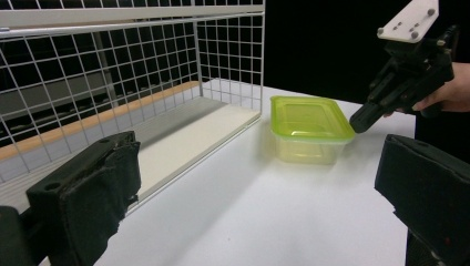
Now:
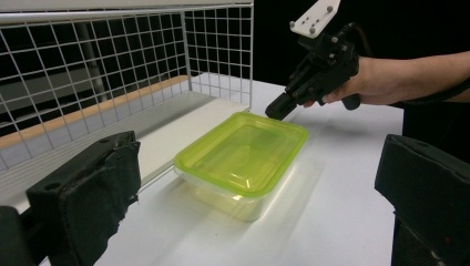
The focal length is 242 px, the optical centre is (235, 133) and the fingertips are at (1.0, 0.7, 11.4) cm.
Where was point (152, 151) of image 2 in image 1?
[165, 156]
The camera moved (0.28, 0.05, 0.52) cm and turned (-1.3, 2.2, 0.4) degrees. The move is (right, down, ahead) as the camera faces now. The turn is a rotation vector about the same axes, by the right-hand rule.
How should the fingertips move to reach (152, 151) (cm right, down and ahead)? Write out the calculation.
In image 1: (165, 156)
Lens distortion: small
Corrected for the turn = (165, 156) rotated by (1.3, -2.2, -0.4) degrees = (155, 151)
Shift in x = 155 − 152 = 3 px, too small to triangulate
Depth by eye ≈ 33.0 cm
Right of the camera = (x − centre x) × depth / focal length = (152 − 235) × 33.0 / 242 = -11.3 cm
Down from the camera = (y − centre y) × depth / focal length = (151 − 133) × 33.0 / 242 = 2.5 cm
From the fingertips = (right, down, depth) − fingertips = (-11.3, 2.5, 33.0) − (1.0, 0.7, 11.4) = (-12.3, 1.8, 21.6) cm
Between the fingers? no
